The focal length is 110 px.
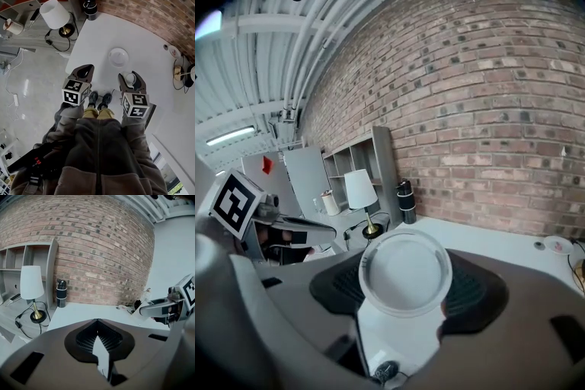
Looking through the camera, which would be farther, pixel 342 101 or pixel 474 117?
pixel 342 101

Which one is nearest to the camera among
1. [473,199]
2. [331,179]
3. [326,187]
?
[473,199]

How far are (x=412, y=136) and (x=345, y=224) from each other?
74.9cm

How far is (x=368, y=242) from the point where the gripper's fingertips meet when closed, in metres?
0.550

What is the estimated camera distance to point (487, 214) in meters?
0.427

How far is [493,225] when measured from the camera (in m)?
0.416

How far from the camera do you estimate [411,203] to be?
610 millimetres

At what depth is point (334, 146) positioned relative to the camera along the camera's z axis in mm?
1228

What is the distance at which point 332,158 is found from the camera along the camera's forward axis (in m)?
1.160

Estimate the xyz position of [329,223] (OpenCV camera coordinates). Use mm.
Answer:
(-510, 230, 918)

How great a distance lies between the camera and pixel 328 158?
1.141 metres

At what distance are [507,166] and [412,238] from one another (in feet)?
1.684

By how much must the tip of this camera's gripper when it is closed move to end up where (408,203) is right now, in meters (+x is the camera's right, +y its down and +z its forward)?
(0.091, -0.010, 0.499)

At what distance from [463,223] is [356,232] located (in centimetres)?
64.2

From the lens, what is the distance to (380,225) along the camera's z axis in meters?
0.715

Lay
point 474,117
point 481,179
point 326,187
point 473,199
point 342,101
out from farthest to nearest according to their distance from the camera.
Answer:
point 326,187 > point 342,101 > point 473,199 > point 481,179 > point 474,117

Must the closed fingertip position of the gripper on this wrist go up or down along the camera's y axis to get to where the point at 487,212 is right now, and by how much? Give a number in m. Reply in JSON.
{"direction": "down", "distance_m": 0.029}

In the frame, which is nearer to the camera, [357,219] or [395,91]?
[395,91]

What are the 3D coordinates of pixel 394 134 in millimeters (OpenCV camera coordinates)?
(23, -355, 631)

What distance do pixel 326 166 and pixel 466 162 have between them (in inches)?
49.68

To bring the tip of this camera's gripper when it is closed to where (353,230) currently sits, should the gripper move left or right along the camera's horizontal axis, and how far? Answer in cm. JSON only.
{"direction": "left", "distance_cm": 25.6}

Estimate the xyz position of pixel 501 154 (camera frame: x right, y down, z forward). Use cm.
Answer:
(42.6, -16.2, 31.1)

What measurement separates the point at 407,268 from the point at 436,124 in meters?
0.569

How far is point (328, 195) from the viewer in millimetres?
981

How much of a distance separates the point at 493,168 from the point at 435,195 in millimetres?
313

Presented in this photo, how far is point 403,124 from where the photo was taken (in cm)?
56.8
